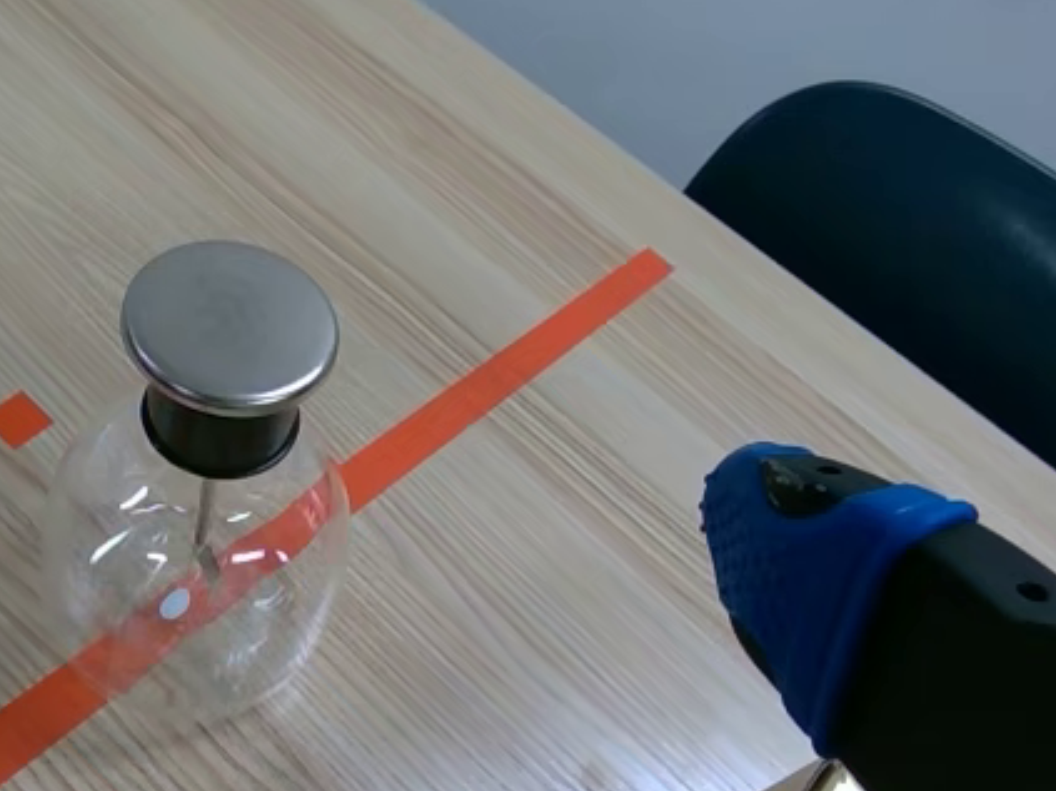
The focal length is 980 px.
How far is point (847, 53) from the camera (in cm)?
114.6
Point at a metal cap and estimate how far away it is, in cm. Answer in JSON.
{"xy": [228, 325], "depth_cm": 22.1}
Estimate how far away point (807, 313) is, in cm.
52.9
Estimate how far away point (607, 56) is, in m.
1.11
